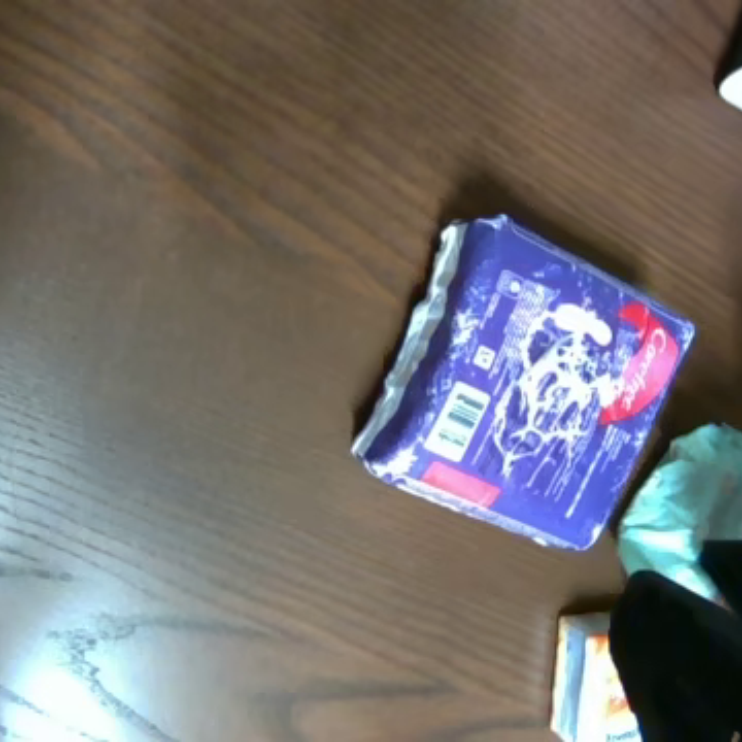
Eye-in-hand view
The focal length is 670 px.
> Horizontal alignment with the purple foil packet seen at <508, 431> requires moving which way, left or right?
right
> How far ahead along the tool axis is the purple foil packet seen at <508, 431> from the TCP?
roughly 18.9 cm
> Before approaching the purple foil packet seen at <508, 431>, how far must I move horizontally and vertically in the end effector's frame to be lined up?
10.1 cm to the right, then 8.5 cm down
